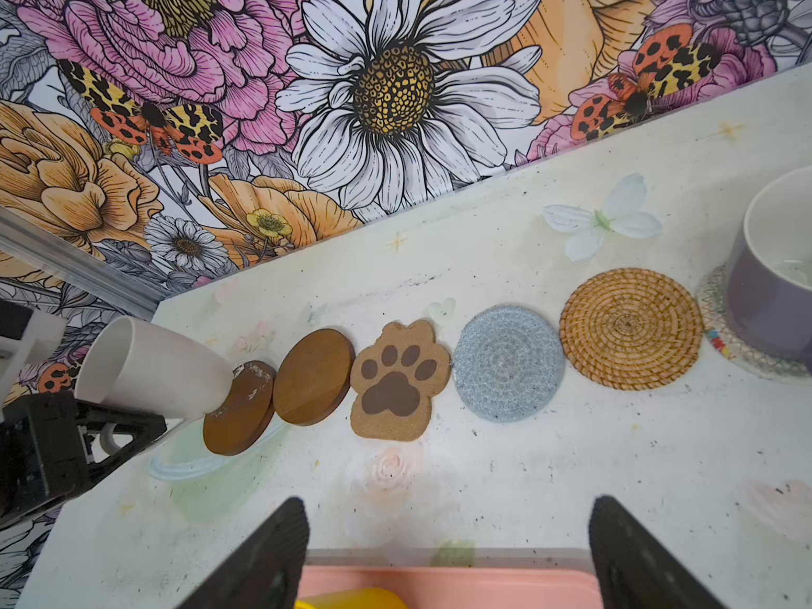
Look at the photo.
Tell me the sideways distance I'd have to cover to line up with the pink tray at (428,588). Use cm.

Something like 1.2 centimetres left.

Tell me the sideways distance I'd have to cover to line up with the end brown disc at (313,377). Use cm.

Something like 15.0 centimetres left.

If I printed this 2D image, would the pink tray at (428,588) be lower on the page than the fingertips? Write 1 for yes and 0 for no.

1.

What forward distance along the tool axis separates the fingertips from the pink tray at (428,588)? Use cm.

8.8 centimetres forward.

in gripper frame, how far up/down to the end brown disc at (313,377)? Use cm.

Move the gripper 15.3 centimetres down.

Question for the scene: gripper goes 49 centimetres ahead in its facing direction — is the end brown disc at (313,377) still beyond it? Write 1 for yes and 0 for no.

0

